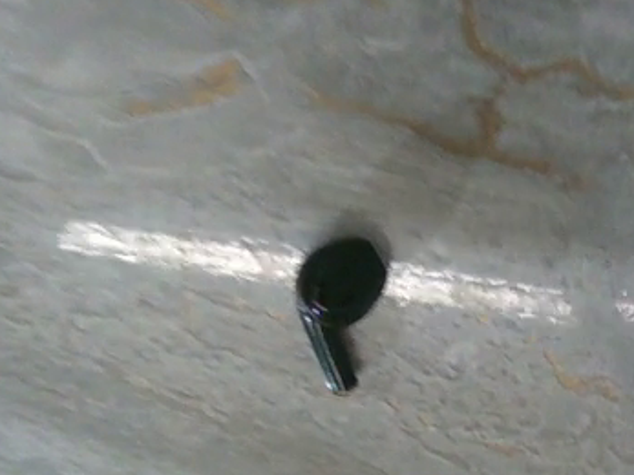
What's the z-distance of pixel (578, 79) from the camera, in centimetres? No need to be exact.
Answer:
11 cm
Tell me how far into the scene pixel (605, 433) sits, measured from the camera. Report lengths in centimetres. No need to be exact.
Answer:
14 cm
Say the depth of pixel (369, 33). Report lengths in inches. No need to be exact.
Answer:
5 in
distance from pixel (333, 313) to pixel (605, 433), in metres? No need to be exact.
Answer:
0.06 m
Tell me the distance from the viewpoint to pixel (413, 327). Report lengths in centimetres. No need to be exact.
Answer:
14 cm
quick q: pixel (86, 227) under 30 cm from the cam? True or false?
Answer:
True
